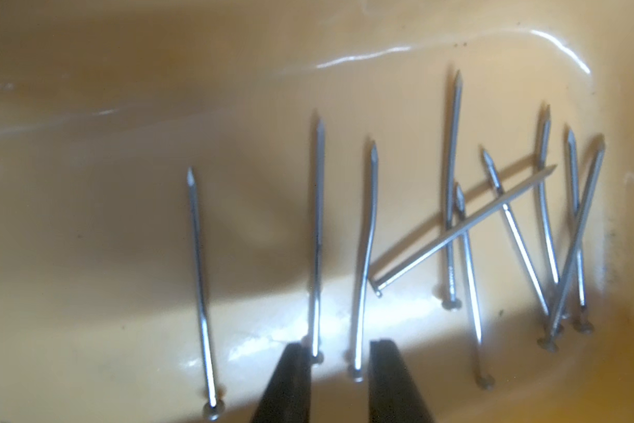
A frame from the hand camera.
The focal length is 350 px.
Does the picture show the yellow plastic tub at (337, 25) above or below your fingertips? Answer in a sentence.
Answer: In the picture, the yellow plastic tub at (337, 25) is above the fingertips.
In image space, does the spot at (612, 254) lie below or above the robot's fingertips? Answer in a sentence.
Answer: In the picture, the spot at (612, 254) is above the robot's fingertips.
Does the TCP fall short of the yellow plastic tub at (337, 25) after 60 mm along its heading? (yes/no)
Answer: no
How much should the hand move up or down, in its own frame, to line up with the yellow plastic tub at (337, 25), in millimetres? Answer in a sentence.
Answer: In the tool frame, the up-or-down offset from the tool line to the yellow plastic tub at (337, 25) is 75 mm up.
